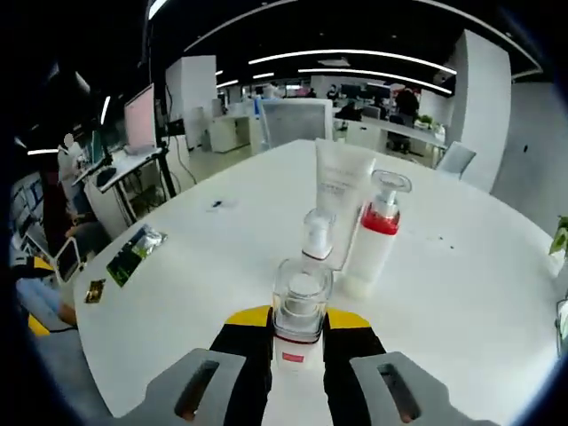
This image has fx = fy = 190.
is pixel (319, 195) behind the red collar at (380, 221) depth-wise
Yep
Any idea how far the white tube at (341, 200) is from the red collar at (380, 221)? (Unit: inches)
Approx. 1.7 in
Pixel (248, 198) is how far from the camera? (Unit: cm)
Approx. 44.5 cm
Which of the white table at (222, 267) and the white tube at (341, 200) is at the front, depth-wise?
The white tube
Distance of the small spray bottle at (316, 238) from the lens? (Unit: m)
Approx. 0.182 m
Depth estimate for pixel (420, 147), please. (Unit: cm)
Approx. 308.3 cm
